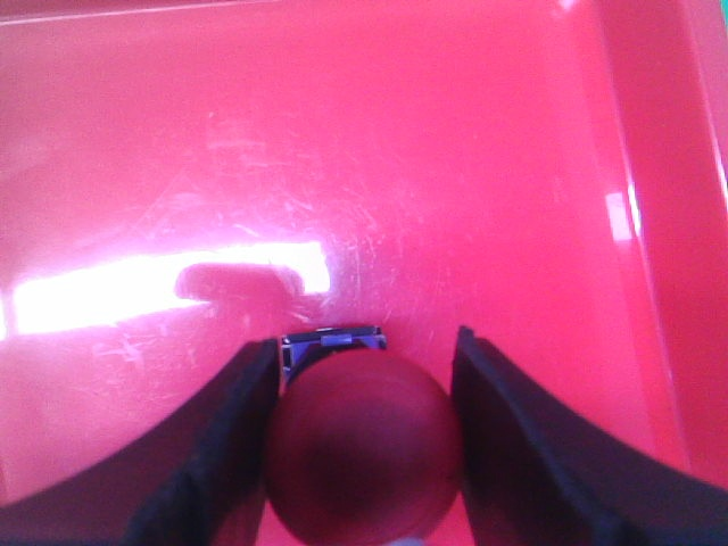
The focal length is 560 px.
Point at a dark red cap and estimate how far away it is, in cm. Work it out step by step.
Location: (364, 449)
Edge pixels: (265, 447), (461, 447)
Size in the image = 461 − 265 = 196 px
True size ≈ 3.5 cm
Depth = focal length × true size ÷ size in the image = 560 × 3.5 ÷ 196 = 10.0 cm
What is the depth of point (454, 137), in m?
0.194
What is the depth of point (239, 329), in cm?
17.3
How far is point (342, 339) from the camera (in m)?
0.149
